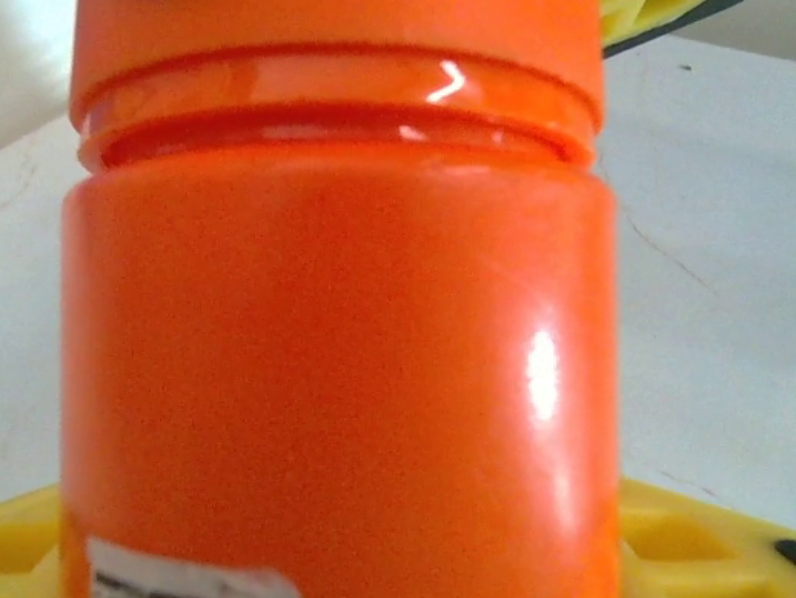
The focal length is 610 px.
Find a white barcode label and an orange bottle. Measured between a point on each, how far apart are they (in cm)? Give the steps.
White barcode label: pixel (142, 589), depth: about 5.2 cm
Orange bottle: pixel (340, 272), depth: about 4.8 cm
Difference in the image plane: about 3.2 cm
Depth difference = 5.2 - 4.8 = 0.4 cm
Distance = sqrt(difference in the image plane^2 + depth difference^2) = sqrt(3.2^2 + 0.4^2) = 3.2 cm
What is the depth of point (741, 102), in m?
0.475
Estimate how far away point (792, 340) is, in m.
0.309
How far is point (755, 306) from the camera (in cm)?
32.6
